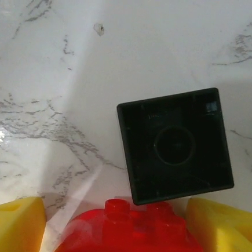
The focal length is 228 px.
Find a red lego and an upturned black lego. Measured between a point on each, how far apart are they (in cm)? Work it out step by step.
Red lego: pixel (125, 243), depth ≈ 6.3 cm
Upturned black lego: pixel (174, 145), depth ≈ 7.2 cm
Offset in the image plane ≈ 3.2 cm
Depth offset = 7.2 − 6.3 = 0.9 cm
Straight-line distance = √(offset in the image plane² + depth offset²) = √(3.2² + 0.9²) = 3.3 cm
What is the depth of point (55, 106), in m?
0.093
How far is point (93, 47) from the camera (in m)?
0.092
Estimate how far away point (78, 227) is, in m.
0.077
